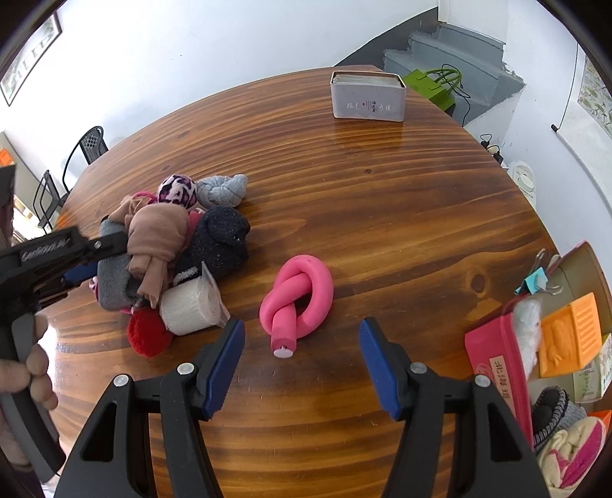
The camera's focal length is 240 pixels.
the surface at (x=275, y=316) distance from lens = 0.150 m.
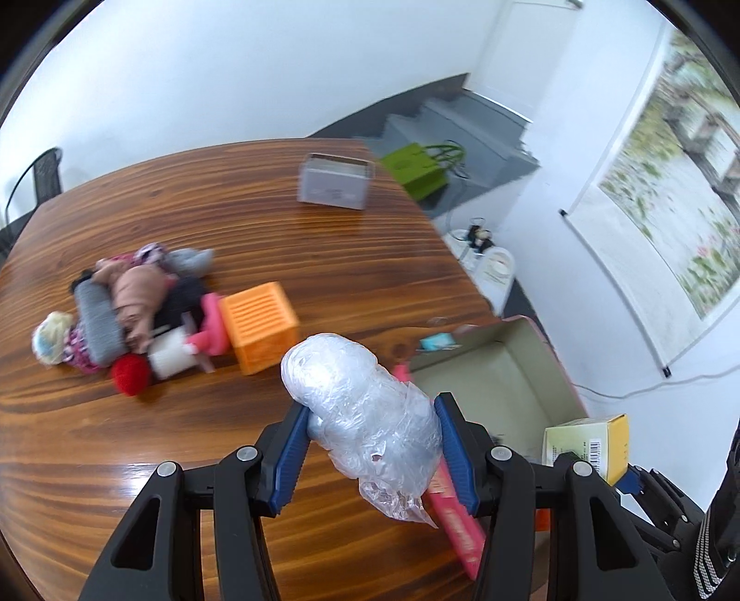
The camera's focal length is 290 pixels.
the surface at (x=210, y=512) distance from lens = 0.165 m.
